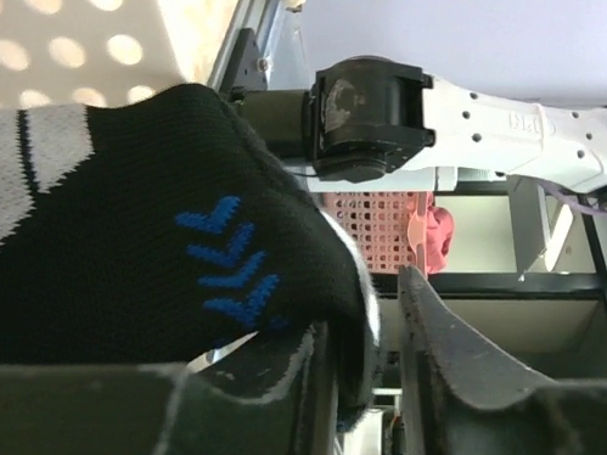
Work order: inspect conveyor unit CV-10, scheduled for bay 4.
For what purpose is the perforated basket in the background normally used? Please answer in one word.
Storage
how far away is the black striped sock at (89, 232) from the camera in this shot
~0.115 m
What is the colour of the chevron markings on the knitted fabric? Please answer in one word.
Blue
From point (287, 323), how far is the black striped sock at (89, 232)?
~0.047 m
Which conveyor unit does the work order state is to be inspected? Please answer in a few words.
Conveyor unit CV-10
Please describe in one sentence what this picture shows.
A dark knitted item resembling a sock, with chevron markings and a pale striped section, appears close to dark gripper fingers, with a white and black robot arm and a perforated basket in the background.
